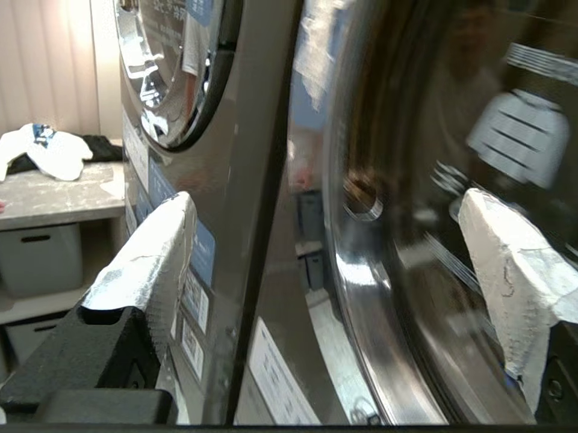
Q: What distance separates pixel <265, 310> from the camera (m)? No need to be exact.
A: about 0.4 metres
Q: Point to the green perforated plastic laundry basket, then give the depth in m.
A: I don't see the green perforated plastic laundry basket anywhere in the frame.
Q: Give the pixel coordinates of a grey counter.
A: <30, 195>
